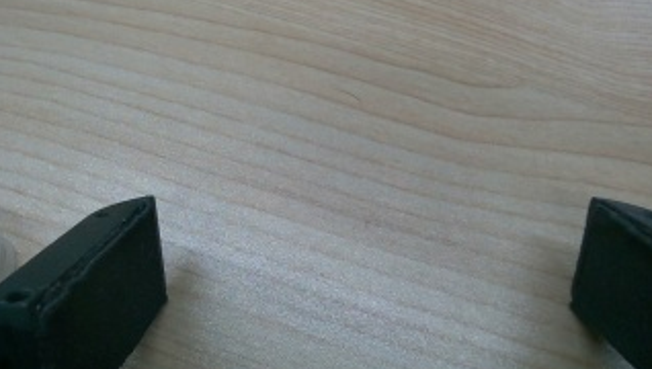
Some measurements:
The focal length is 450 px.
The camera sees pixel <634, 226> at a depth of 7 cm.
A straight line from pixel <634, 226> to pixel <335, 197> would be 6 cm long.
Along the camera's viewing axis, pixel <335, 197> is 11 cm out.
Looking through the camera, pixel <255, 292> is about 10 cm away.
